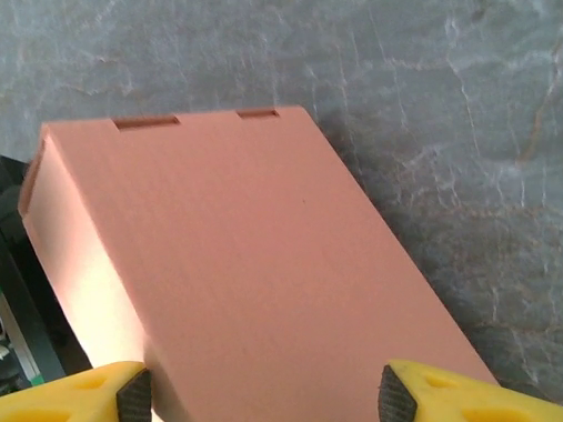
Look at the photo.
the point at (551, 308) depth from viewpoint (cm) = 14.4
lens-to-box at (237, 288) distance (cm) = 10.8
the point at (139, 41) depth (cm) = 25.2
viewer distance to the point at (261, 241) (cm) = 12.1
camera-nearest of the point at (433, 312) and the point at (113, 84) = point at (433, 312)
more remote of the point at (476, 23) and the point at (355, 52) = point at (355, 52)
